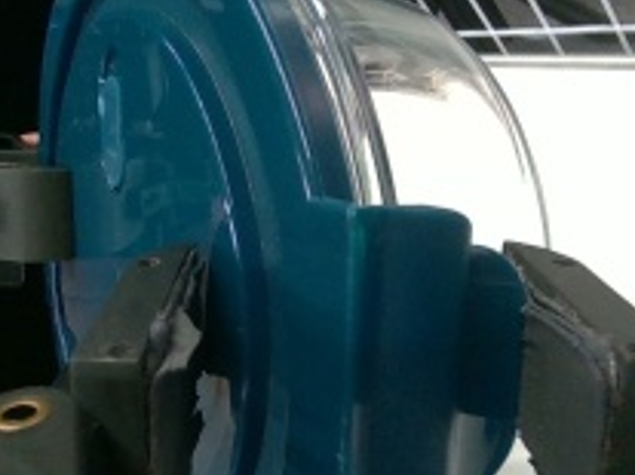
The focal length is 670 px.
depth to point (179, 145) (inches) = 4.4
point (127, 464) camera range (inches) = 2.7
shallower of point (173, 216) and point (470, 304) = point (470, 304)
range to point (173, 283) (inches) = 3.4
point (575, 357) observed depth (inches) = 3.0
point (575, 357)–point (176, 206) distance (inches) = 2.8
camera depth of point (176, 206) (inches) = 4.6
